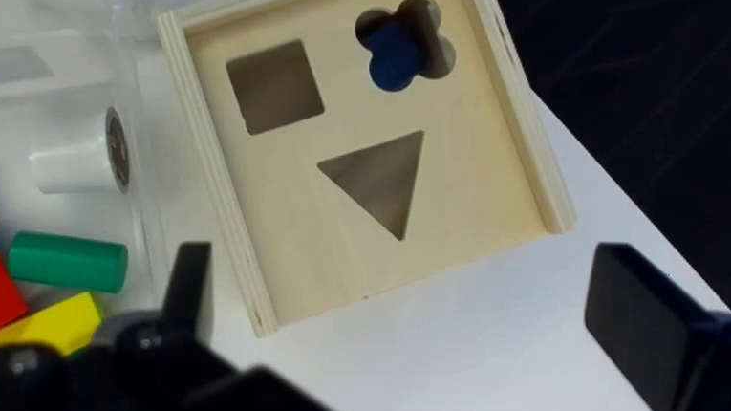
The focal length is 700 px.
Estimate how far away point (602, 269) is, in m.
0.153
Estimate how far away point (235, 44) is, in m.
0.294
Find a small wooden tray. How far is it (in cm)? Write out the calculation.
Position in the image: (378, 185)
Opposite edges: (205, 177), (521, 68)
Size in pixels = sqrt((521 - 205)^2 + (177 - 68)^2) = 334 px
Physical size ≈ 14.1 cm
Distance from the camera = focal length * physical size / size in pixels = 700 * 14.1 / 334 = 29.6 cm
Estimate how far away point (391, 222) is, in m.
0.295
